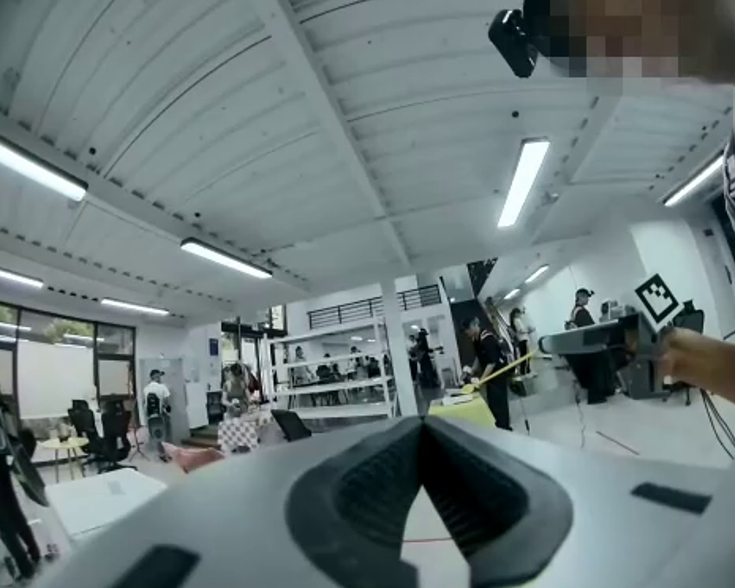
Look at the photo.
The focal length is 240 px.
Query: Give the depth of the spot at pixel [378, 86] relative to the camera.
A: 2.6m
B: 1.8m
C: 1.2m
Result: C
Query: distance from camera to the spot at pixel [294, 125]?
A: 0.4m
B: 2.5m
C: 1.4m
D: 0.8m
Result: C
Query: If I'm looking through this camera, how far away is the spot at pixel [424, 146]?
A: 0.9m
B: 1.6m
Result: B
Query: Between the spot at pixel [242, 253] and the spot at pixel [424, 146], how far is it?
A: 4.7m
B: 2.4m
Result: B
